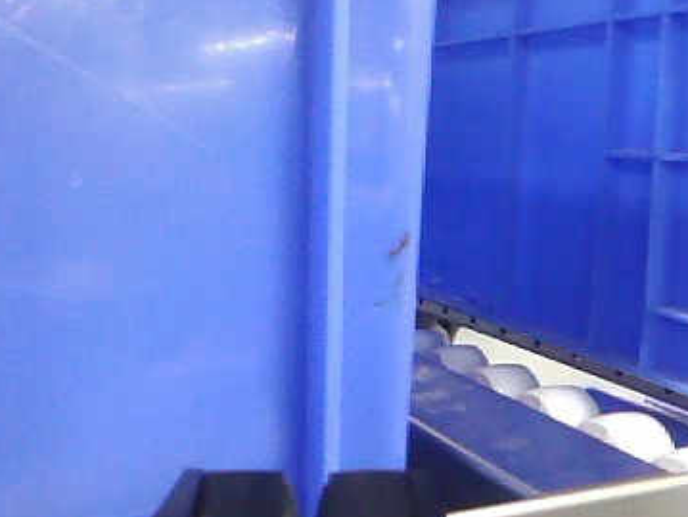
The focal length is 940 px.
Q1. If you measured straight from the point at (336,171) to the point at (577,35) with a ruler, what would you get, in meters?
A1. Approximately 0.220 meters.

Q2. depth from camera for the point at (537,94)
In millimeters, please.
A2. About 419 millimeters from the camera.

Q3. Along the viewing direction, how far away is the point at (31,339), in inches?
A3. 7.6 inches or so.

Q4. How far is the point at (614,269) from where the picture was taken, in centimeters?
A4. 37.6 centimeters or so.

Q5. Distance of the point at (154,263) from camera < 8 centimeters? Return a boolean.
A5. false

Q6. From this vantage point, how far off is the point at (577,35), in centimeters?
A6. The depth is 39.3 centimeters.

